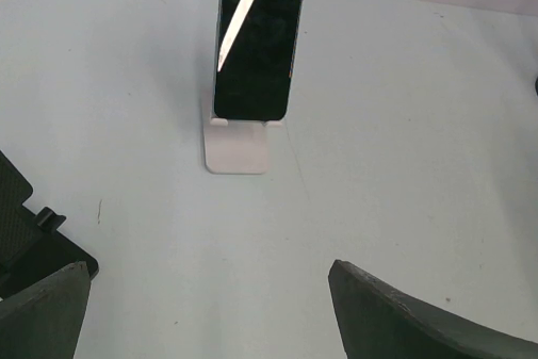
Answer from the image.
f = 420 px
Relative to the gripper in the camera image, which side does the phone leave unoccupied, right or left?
left
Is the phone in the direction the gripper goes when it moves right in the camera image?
yes
